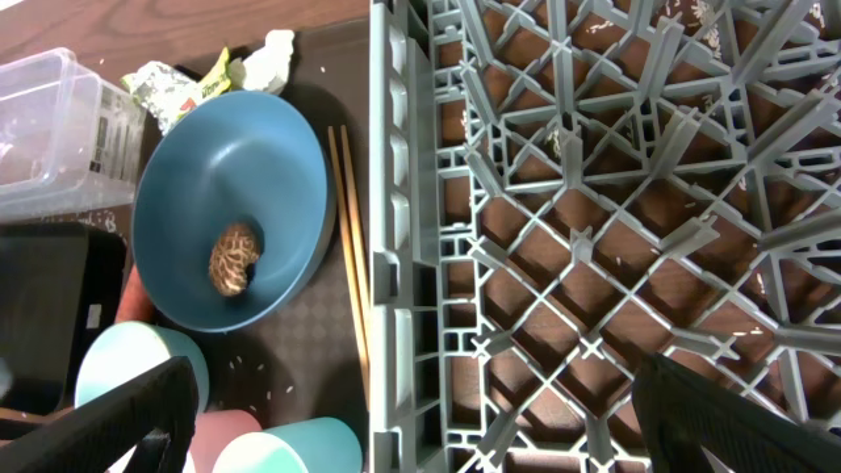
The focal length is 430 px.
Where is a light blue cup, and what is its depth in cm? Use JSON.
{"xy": [310, 446], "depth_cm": 26.7}
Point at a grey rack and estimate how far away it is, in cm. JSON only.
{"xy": [418, 242], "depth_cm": 28.0}
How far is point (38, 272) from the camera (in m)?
0.490
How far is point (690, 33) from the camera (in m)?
0.286
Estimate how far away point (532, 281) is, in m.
0.294
